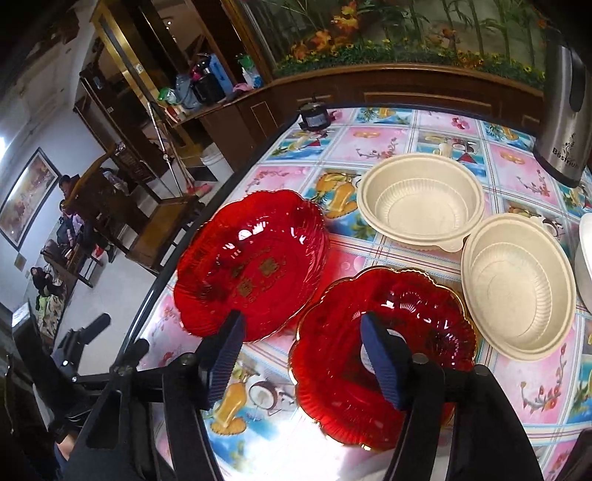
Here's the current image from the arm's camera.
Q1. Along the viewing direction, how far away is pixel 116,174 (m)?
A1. 2.671 meters.

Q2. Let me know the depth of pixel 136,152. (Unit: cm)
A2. 245.7 centimeters.

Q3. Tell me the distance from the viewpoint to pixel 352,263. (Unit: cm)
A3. 24.8 centimeters.

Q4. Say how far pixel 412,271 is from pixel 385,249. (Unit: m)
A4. 0.057 meters.

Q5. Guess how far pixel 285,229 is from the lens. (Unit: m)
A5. 0.289 meters.

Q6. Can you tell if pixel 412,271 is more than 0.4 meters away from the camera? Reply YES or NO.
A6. NO.

